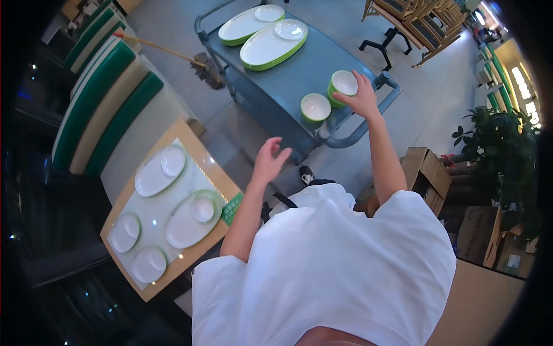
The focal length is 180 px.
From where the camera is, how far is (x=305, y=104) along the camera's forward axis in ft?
1.94

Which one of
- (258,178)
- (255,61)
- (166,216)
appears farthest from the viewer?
(166,216)

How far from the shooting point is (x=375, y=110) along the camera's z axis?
1.260 ft

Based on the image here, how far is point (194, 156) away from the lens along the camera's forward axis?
29.72 inches

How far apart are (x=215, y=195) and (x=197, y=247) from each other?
0.27 meters

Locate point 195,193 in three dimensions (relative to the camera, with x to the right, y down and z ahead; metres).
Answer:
(-0.367, 0.092, 0.730)

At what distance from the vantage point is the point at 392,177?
359mm

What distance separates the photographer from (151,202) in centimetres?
70.7

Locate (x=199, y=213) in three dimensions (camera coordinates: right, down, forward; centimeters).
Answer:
(-32.7, 16.9, 67.3)

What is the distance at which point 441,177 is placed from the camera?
792 mm

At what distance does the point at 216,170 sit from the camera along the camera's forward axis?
0.77m

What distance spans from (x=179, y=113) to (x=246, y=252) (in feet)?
3.52

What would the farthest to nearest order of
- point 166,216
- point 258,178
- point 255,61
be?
point 166,216 > point 255,61 > point 258,178

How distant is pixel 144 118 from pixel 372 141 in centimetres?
142.6

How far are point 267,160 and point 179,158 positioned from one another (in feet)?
1.67

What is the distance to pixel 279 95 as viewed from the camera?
0.68 m

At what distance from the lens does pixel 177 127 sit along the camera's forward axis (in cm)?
76.1

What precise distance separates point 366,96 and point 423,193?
883 mm

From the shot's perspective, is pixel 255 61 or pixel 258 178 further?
pixel 255 61

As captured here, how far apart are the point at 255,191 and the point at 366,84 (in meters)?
0.43

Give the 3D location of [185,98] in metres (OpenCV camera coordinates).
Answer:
(-0.988, -0.800, 1.595)

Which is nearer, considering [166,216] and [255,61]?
[255,61]
